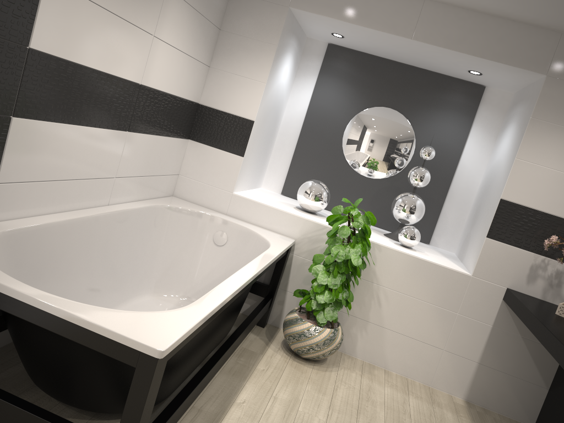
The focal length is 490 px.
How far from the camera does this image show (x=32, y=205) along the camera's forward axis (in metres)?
2.23

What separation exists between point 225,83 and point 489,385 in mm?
2827

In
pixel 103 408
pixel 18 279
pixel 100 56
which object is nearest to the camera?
pixel 103 408

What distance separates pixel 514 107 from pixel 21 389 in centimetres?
369

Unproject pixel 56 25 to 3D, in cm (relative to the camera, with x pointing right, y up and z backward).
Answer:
(-93, 70, -201)

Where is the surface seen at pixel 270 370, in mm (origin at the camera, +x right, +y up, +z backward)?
(-72, -1061, -2951)

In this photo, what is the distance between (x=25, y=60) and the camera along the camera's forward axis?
1911mm

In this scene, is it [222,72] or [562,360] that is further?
[222,72]

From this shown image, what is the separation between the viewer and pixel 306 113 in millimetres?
4318

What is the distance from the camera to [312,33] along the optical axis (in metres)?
4.10

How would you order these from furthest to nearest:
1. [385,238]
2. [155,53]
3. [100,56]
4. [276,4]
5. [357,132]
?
[357,132]
[385,238]
[276,4]
[155,53]
[100,56]

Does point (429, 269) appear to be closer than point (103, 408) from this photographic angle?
No

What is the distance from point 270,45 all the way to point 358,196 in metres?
1.52

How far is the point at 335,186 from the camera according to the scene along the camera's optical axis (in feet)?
14.1

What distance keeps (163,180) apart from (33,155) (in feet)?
4.55

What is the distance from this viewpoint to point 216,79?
3.62 m

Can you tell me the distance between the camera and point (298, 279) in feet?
11.8

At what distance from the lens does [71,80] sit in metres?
2.21

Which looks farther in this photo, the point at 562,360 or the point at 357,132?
the point at 357,132

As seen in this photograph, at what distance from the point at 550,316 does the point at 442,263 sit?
2.61 ft

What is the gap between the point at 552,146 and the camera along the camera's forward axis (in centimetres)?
318

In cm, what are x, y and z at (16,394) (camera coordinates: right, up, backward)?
(-113, -84, -207)

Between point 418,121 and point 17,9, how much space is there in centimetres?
316
